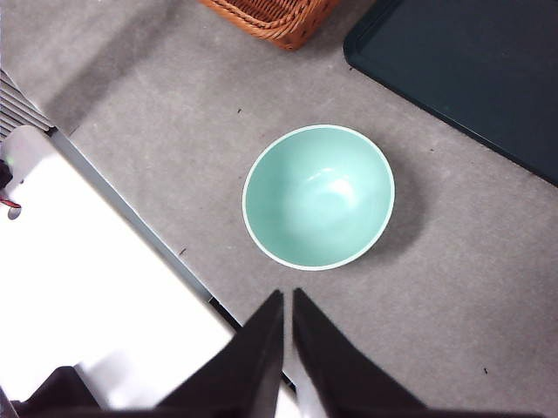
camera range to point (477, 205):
32.2 cm
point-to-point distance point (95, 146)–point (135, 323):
21.5 cm
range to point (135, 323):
37.2 cm
